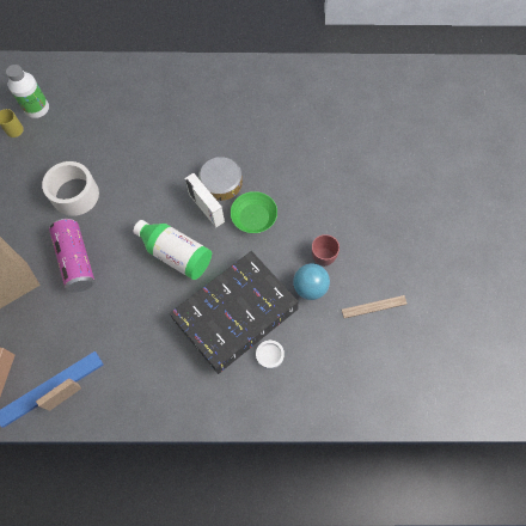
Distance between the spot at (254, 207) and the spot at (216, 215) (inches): 3.5
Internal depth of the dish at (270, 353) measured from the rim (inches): 0.4
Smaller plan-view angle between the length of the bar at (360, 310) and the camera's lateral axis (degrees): 13
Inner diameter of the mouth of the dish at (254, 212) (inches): 3.5
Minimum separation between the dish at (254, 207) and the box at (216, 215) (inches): 0.6
